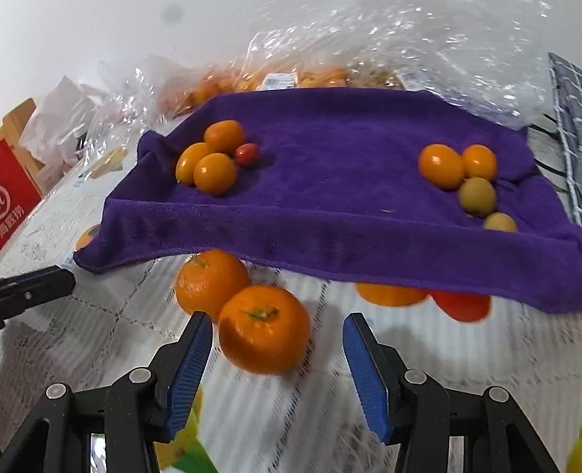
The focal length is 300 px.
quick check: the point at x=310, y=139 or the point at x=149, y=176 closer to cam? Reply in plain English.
Going with the point at x=149, y=176.
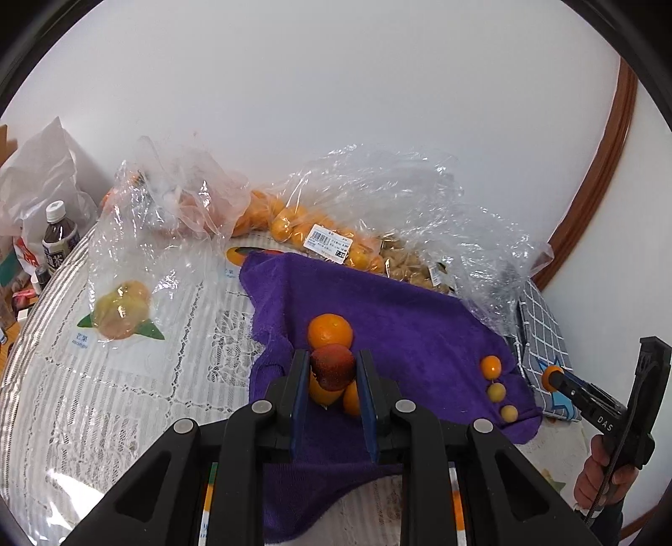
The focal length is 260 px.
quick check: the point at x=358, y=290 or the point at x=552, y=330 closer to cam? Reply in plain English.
Going with the point at x=358, y=290.
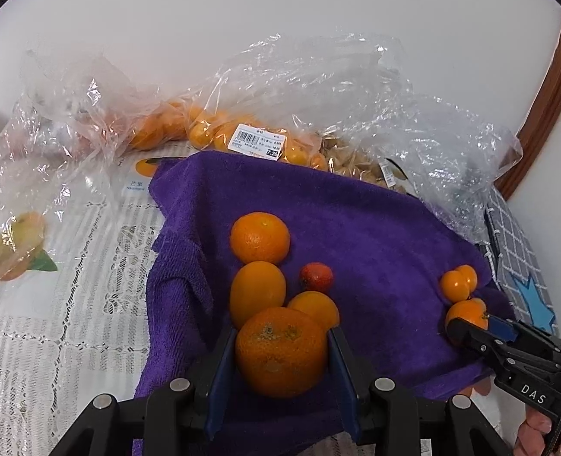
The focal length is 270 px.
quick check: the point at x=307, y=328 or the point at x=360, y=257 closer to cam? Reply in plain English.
Going with the point at x=307, y=328.
